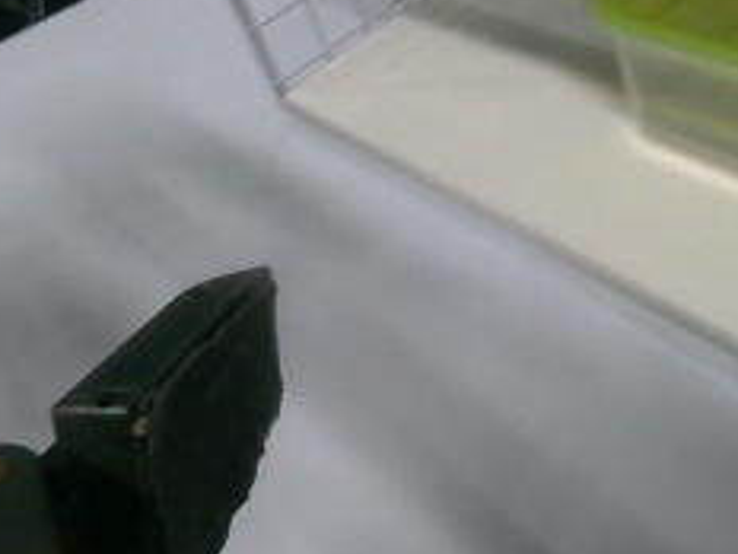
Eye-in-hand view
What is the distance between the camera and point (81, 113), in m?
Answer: It's about 0.378 meters away.
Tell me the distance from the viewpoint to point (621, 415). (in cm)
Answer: Around 18.5 centimeters.
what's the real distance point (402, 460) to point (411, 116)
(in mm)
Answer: Looks like 142 millimeters.
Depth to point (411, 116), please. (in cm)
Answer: 27.8 centimeters or so.
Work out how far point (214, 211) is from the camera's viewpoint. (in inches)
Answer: Depth: 11.6 inches.
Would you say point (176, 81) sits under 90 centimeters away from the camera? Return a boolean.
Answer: true
